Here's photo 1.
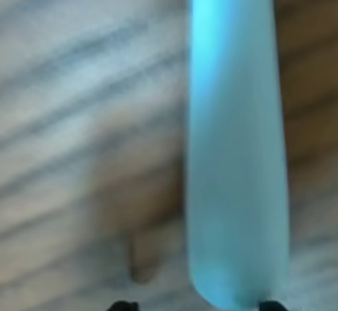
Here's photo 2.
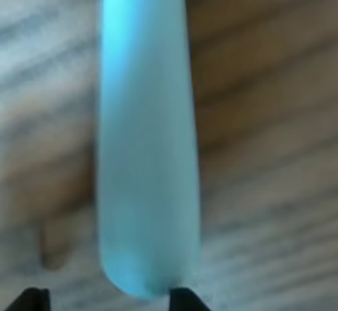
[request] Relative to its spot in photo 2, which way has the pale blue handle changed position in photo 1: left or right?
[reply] Right
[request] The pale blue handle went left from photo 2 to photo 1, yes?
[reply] No
